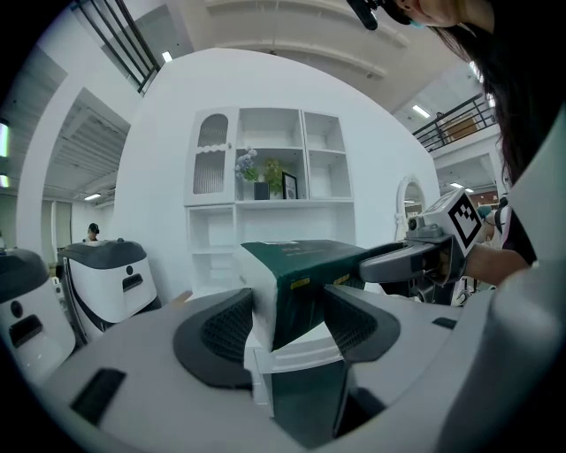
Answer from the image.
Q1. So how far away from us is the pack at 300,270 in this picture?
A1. 9.8 centimetres

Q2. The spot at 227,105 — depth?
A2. 88.3 centimetres

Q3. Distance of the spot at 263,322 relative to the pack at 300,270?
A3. 5.6 centimetres

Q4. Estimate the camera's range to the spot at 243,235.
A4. 87.5 centimetres

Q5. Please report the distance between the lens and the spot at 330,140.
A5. 93.3 centimetres

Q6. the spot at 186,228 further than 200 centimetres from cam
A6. no

